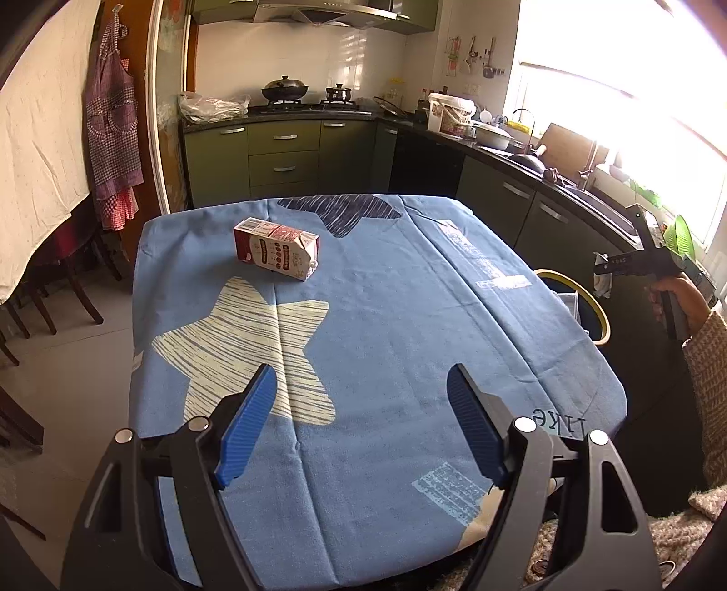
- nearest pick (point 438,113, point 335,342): Point 335,342
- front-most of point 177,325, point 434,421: Point 434,421
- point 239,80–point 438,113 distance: 1504 mm
